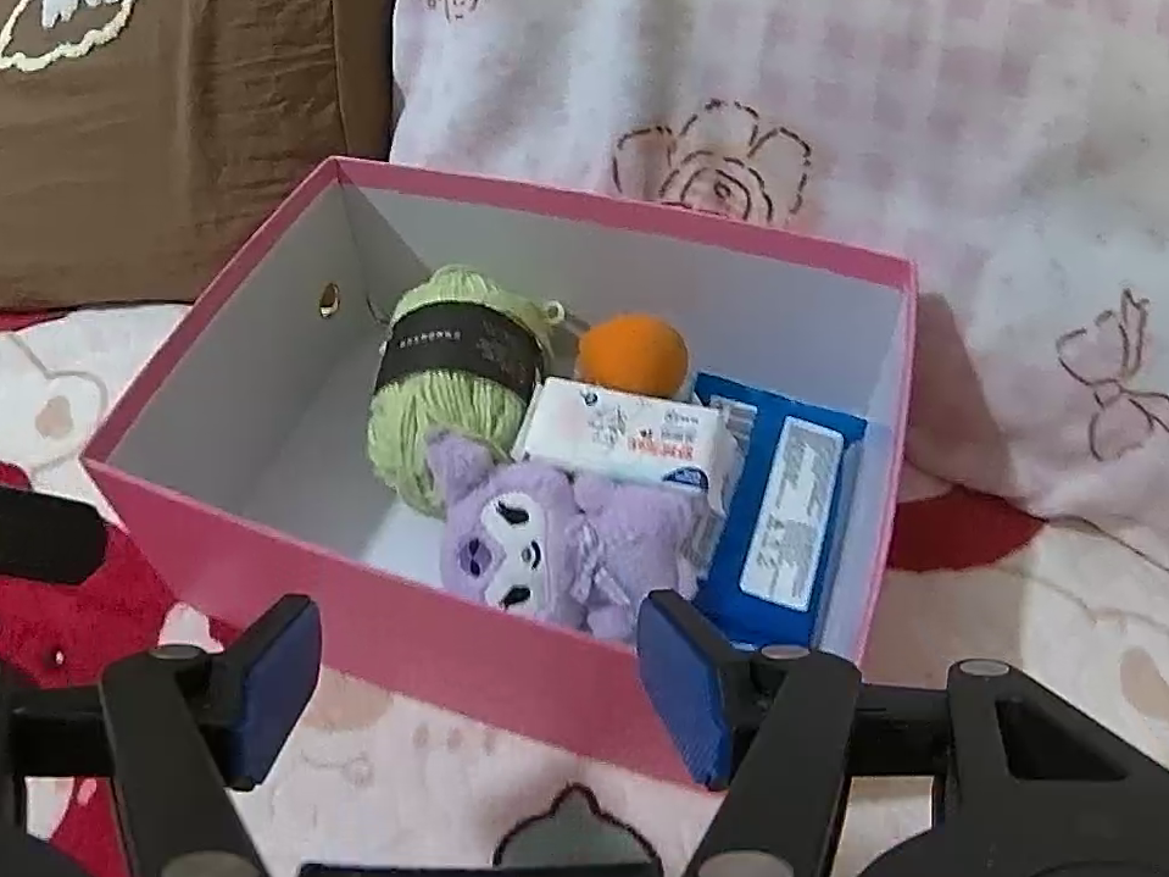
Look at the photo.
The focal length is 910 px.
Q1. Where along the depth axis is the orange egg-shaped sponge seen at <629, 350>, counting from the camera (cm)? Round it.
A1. 39cm

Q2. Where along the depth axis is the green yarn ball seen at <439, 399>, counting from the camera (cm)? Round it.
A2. 38cm

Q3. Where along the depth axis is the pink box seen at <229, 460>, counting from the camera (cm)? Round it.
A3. 42cm

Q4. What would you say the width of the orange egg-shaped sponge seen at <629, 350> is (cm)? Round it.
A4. 4cm

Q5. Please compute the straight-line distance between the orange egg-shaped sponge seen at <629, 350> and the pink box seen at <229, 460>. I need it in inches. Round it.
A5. 8in

